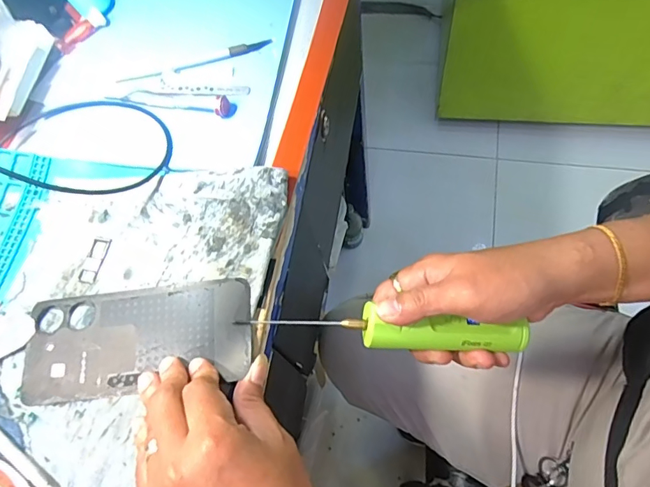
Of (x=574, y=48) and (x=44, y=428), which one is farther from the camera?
(x=574, y=48)

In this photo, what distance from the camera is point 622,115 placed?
121.9 cm

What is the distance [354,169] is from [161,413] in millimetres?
786

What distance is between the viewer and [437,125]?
144.5cm

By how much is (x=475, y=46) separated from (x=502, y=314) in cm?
96.9

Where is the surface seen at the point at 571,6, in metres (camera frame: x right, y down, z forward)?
(0.519, -0.499, 0.953)

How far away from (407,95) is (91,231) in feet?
4.35

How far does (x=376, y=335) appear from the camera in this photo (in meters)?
0.33

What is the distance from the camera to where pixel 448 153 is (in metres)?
1.31

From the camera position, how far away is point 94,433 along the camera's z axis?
30.8 cm

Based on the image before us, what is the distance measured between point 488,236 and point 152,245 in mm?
1114

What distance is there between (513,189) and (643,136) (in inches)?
15.16

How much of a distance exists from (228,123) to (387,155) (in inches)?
38.60

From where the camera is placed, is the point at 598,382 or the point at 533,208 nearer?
the point at 598,382

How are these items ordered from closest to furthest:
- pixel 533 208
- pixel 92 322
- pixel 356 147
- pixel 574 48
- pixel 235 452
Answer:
pixel 235 452
pixel 92 322
pixel 356 147
pixel 574 48
pixel 533 208

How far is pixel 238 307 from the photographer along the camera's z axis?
33.3 centimetres

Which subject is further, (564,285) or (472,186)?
(472,186)

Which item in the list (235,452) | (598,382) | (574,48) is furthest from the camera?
(574,48)

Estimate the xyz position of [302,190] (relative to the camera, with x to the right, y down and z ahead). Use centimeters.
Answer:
(-2.1, -4.8, 40.4)

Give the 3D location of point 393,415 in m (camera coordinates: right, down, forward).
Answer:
(0.084, 0.212, 0.557)

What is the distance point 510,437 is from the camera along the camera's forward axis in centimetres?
46.7

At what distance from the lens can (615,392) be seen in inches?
15.71

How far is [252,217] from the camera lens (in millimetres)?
353
